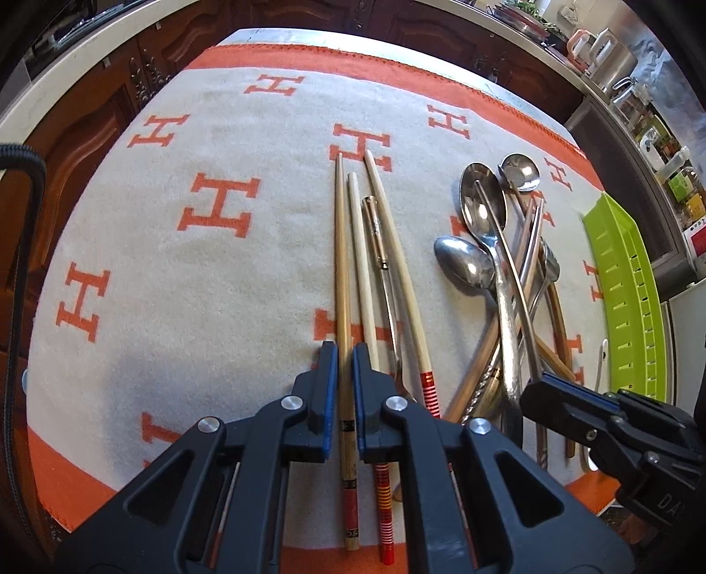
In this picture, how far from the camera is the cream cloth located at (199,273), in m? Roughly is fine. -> 0.14 meters
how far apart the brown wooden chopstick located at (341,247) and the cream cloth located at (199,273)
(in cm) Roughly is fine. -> 8 centimeters
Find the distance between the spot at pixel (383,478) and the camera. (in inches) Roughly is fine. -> 4 inches
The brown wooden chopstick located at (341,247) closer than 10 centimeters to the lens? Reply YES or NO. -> NO
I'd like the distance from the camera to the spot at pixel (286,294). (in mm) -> 143 millimeters
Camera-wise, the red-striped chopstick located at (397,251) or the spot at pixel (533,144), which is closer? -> The red-striped chopstick located at (397,251)
